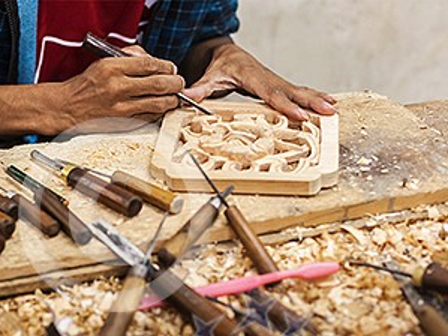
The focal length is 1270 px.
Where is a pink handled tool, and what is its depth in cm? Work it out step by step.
Position in the image: (253, 282)
Edges: (140, 305), (340, 266)
Span in pixels = sqrt((340 - 140)^2 + (305 - 266)^2) = 204 px
Actual span ≈ 18.8 cm
Distance from the camera = focal length * actual span / span in pixels = 1270 * 18.8 / 204 = 117.0 cm
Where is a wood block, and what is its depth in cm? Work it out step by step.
Position in the image: (241, 174)
Edges: (153, 153), (337, 161)
Span in pixels = sqrt((337 - 153)^2 + (161 - 153)^2) = 184 px
Actual span ≈ 18.8 cm
Distance from the camera = focal length * actual span / span in pixels = 1270 * 18.8 / 184 = 129.8 cm
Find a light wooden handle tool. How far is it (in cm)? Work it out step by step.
Position in the image: (149, 192)
Edges: (113, 174), (182, 209)
Span in pixels = sqrt((182 - 113)^2 + (209 - 174)^2) = 77 px
Actual span ≈ 7.7 cm
Distance from the camera = focal length * actual span / span in pixels = 1270 * 7.7 / 77 = 127.0 cm
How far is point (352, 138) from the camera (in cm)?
139.9
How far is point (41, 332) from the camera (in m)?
1.141
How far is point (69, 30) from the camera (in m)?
1.499
